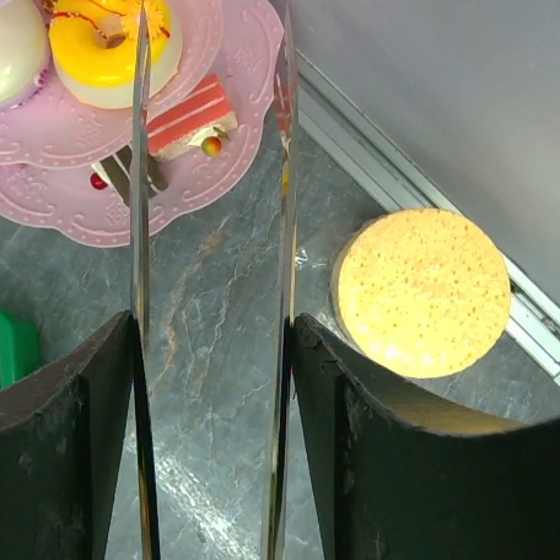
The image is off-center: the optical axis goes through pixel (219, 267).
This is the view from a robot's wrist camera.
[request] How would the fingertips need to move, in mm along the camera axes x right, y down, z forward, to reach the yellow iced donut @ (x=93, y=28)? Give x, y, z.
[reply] (-60, -136, 89)
